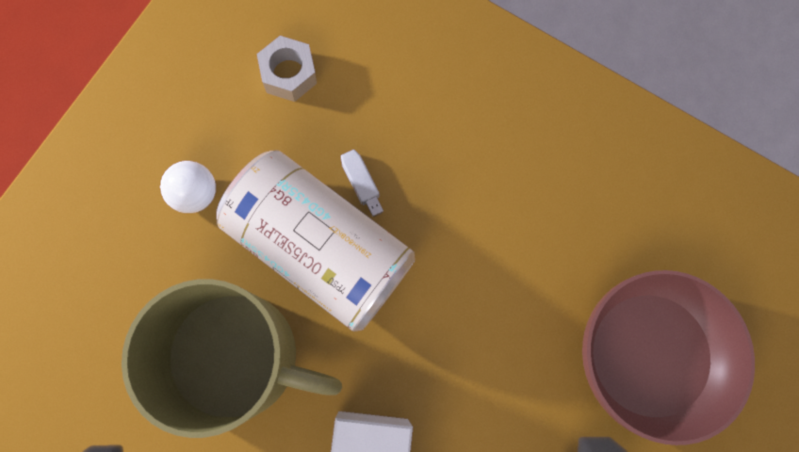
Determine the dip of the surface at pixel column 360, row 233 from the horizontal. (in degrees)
33 deg.
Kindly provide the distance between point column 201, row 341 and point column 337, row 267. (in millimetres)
122 mm.
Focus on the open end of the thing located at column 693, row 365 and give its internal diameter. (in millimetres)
110 mm.
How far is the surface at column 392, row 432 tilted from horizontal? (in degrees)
1 deg.
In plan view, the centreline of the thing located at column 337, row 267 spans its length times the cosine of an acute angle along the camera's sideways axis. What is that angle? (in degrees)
37 deg.
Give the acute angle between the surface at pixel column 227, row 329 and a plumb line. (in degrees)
90 deg.
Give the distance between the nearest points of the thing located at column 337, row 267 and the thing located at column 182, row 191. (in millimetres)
18 mm.
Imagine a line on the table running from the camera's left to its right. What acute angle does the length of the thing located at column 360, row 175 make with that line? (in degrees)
63 deg.
